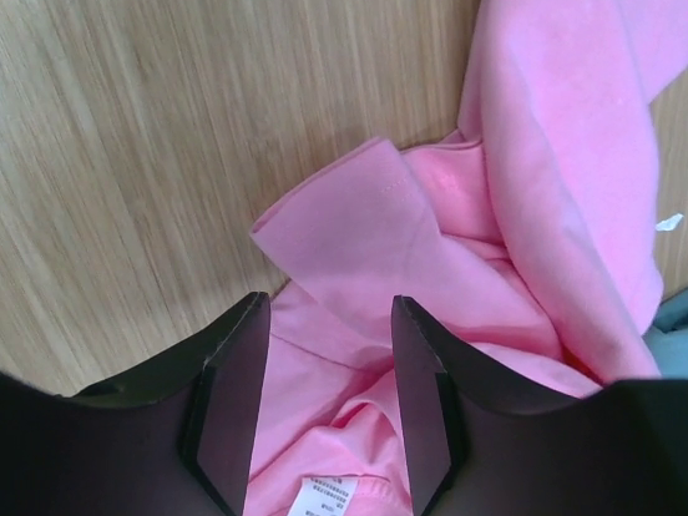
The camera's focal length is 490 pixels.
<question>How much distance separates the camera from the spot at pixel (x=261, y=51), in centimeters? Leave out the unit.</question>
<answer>16.4</answer>
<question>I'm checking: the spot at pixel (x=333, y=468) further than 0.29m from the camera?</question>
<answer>no</answer>
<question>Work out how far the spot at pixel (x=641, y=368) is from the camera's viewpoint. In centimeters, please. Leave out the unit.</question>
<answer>18.4</answer>
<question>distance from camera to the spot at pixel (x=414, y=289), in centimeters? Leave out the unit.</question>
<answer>18.5</answer>
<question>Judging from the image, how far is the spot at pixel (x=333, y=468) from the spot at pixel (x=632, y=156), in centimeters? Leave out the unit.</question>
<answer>19.2</answer>
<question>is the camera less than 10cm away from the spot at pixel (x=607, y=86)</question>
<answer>no</answer>
